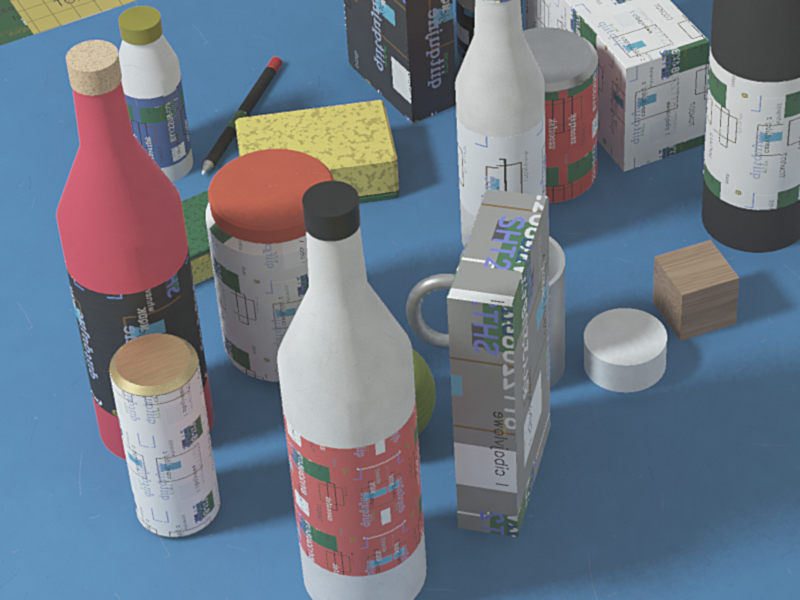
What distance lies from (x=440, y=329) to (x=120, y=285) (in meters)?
0.27

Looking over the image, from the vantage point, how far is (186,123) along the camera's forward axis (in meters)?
1.68

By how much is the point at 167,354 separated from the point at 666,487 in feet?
1.08

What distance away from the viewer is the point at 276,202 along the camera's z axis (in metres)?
1.45

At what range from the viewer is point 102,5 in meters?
3.28

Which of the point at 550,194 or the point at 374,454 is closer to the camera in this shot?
the point at 374,454

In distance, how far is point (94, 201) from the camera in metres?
1.34

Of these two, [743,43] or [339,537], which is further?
[743,43]

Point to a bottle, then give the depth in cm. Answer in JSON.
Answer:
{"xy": [350, 419], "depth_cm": 125.7}

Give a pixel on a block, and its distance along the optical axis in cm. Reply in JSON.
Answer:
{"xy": [695, 290], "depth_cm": 151.2}

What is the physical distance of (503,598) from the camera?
138.1 centimetres

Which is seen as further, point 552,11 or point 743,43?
point 552,11

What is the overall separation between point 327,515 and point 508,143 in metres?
0.33

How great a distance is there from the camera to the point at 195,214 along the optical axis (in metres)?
1.61

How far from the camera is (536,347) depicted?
1.38 metres

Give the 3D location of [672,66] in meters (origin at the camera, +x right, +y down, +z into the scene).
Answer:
(0.195, -0.167, 1.625)

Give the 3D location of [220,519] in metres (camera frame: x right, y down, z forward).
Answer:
(-0.114, 0.139, 1.440)

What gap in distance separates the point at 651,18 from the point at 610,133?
0.09 meters

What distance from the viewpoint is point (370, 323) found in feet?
4.07
